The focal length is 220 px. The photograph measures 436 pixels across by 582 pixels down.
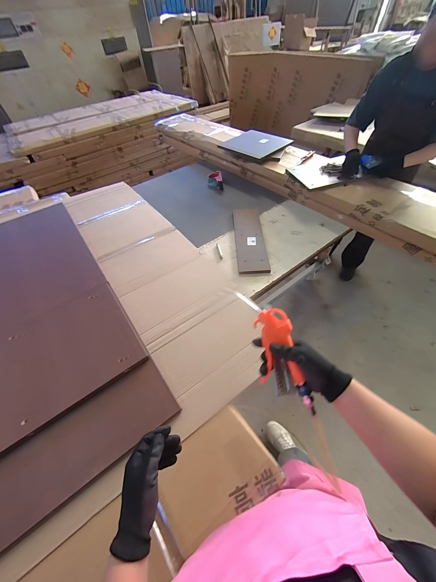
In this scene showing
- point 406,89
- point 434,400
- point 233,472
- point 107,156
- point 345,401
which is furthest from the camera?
point 107,156

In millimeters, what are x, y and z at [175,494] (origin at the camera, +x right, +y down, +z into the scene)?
(-88, 418, 452)

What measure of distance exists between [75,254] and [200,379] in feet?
2.177

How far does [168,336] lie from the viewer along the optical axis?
0.660 meters

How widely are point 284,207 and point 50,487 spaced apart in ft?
4.450

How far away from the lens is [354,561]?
0.172m

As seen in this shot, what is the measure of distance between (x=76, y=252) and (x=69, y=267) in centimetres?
7.8

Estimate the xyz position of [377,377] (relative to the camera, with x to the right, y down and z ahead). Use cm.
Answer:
(92.6, 50.0, 127.8)

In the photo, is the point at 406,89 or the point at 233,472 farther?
the point at 406,89

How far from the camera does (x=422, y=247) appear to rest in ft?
2.918

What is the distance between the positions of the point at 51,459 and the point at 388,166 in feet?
5.623

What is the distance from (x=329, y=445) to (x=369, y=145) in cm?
161.2

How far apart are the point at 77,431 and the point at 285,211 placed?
4.045 ft

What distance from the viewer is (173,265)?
852 millimetres

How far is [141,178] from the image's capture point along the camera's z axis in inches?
96.04

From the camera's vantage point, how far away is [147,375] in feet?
1.894

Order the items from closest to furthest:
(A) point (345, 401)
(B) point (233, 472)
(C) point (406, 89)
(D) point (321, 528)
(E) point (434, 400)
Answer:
(D) point (321, 528) → (A) point (345, 401) → (B) point (233, 472) → (C) point (406, 89) → (E) point (434, 400)

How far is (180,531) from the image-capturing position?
0.421m

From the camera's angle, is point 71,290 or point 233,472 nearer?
point 233,472

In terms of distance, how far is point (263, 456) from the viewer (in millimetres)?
480

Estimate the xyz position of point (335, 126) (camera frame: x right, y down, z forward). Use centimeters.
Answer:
(116.1, -161.3, 216.1)

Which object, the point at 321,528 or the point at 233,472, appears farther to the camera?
the point at 233,472

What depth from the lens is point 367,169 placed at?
112.5 cm
